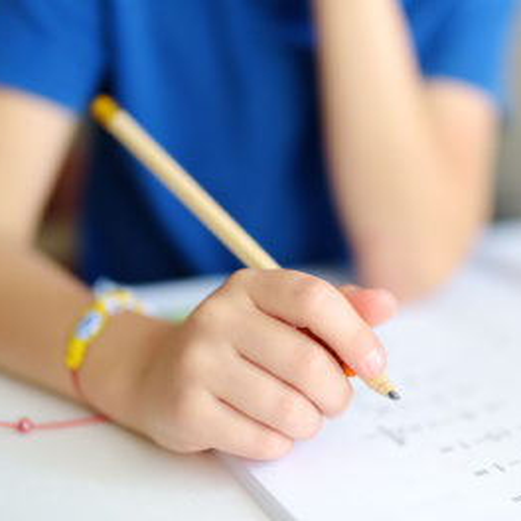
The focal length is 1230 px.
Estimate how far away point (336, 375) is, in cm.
41.9
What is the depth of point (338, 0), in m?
0.630
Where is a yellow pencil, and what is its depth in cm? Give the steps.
Position in the image: (196, 198)
Endpoints: (97, 99), (397, 399)
Size in pixels = √((397 - 97)² + (399 - 99)²) = 424 px
Real size ≈ 16.5 cm
Distance = focal length · real size / size in pixels = 1230 · 16.5 / 424 = 47.9 cm
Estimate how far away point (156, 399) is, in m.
0.430
